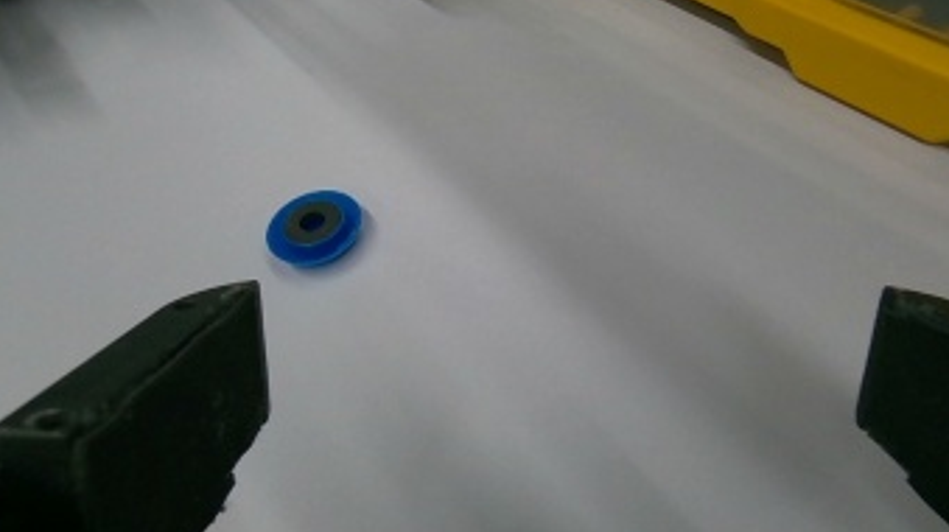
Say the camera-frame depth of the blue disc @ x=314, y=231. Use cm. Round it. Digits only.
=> 18
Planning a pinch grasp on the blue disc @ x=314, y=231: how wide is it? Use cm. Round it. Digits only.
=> 3
